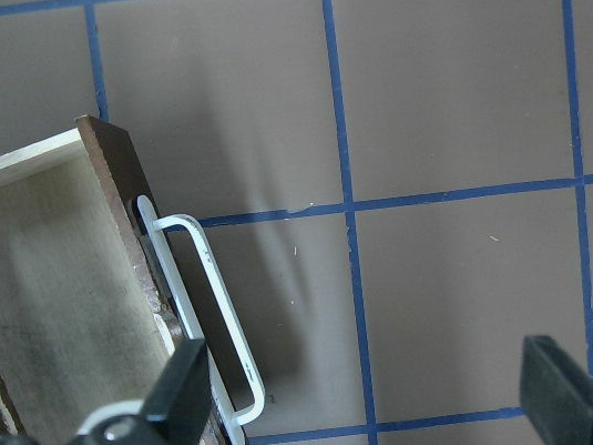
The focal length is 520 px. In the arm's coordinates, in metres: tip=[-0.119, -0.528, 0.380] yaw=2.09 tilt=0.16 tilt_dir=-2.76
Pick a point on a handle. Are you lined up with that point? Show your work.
Handle: at (233, 418)
Going straight down, the gripper lands at: (339, 244)
Error right in the image ≈ -0.085 m
Error up in the image ≈ -0.121 m
Image right, in the arm's axes = (cos(yaw), sin(yaw)) = (cos(2.09), sin(2.09)) = (-0.496, 0.868)
Image up, in the arm's axes = (-sin(yaw), cos(yaw)) = (-0.868, -0.496)
Move = error right × image right + error up × image up = -0.085 × (-0.496, 0.868) + (-0.121) × (-0.868, -0.496) = (0.147, -0.014) m
Goal = tip + move = (-0.119, -0.528) + (0.147, -0.014) = (0.028, -0.542) m
Distance to move = √(0.147² + (-0.014)²) = 0.148 m
Lined up (within 0.02 m)? 0.148 ≥ 0.02, so no
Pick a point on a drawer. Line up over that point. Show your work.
Drawer: at (72, 331)
Going straight down, the gripper lands at: (339, 244)
Error right in the image ≈ -0.217 m
Error up in the image ≈ -0.057 m
Image right, in the arm's axes = (cos(yaw), sin(yaw)) = (cos(2.09), sin(2.09)) = (-0.496, 0.868)
Image up, in the arm's axes = (-sin(yaw), cos(yaw)) = (-0.868, -0.496)
Move = error right × image right + error up × image up = -0.217 × (-0.496, 0.868) + (-0.057) × (-0.868, -0.496) = (0.157, -0.160) m
Goal = tip + move = (-0.119, -0.528) + (0.157, -0.160) = (0.038, -0.688) m
Distance to move = √(0.157² + (-0.160)²) = 0.224 m
Lined up before the move (within 0.02 m)? 0.224 ≥ 0.02, so no
